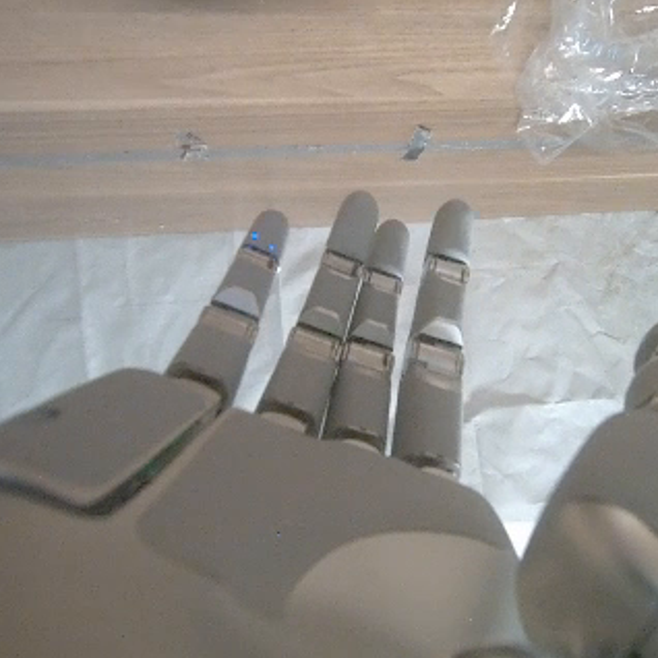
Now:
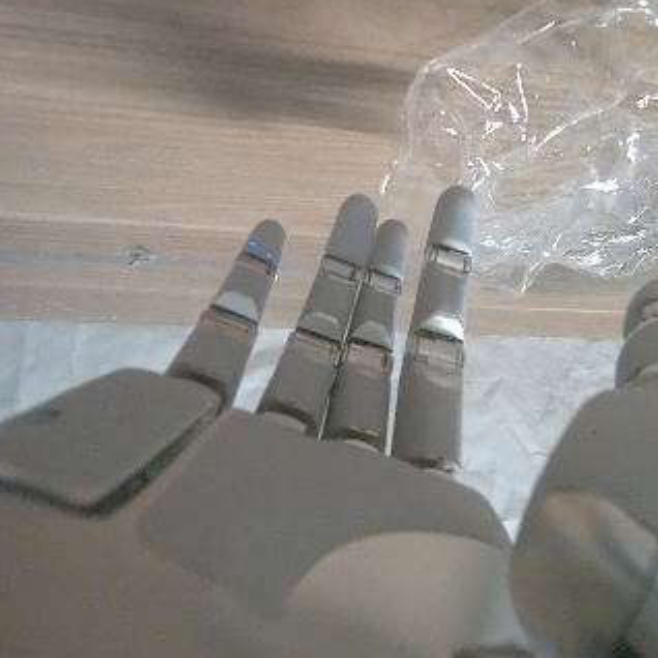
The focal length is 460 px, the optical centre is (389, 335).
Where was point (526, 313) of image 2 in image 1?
[587, 184]
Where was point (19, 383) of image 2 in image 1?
[81, 302]
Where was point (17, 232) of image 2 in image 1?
[63, 129]
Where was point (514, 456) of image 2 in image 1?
[575, 338]
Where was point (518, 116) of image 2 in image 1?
out of view
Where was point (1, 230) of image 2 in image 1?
[46, 128]
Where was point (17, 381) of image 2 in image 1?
[79, 300]
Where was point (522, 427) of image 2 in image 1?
[582, 308]
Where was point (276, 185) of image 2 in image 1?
[347, 29]
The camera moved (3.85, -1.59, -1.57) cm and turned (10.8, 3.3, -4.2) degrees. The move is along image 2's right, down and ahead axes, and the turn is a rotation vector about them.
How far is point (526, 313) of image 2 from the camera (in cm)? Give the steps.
Same point in image 1: (587, 184)
Lens distortion: small, but non-square pixels can throw off triangulation
Depth ≈ 56.1 cm
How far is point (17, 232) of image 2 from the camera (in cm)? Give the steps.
Same point in image 1: (63, 129)
Lens distortion: small, but non-square pixels can throw off triangulation
Depth ≈ 31.9 cm
